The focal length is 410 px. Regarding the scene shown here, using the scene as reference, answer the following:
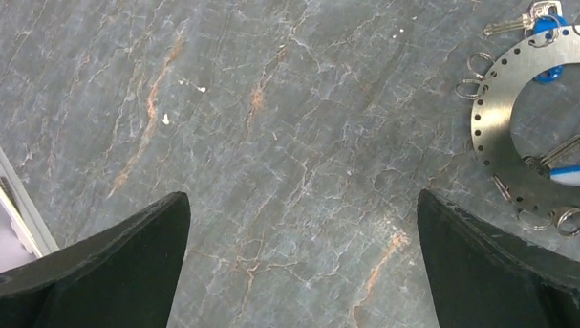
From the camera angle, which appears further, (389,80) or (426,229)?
(389,80)

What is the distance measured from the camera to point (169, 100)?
1.300 feet

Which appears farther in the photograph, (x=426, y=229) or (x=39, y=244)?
(x=39, y=244)

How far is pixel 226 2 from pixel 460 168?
9.84 inches

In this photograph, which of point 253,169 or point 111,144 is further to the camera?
point 111,144

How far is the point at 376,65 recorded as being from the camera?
1.081 ft

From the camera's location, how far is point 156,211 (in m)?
0.124

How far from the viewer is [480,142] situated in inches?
11.93

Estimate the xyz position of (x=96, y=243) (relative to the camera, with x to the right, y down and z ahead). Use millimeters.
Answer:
(-46, 19, 100)

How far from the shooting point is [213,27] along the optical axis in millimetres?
380

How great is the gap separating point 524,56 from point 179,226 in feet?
0.911

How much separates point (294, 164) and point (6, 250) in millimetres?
372

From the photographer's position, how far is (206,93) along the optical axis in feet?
1.255

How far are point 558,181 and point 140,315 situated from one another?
290mm

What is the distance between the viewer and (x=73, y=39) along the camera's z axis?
437mm

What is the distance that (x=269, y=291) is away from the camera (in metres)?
0.362

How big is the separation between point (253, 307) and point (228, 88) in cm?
19.5

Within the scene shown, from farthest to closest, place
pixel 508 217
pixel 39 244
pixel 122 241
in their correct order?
pixel 39 244 > pixel 508 217 > pixel 122 241

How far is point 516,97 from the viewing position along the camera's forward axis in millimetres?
295

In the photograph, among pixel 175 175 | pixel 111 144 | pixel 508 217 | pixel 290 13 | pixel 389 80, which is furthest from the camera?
pixel 111 144

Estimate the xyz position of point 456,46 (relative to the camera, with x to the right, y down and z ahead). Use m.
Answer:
(0.128, -0.091, 0.309)

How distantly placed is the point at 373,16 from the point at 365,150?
0.110 meters

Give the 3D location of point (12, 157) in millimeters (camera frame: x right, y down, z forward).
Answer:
(-305, -8, 465)
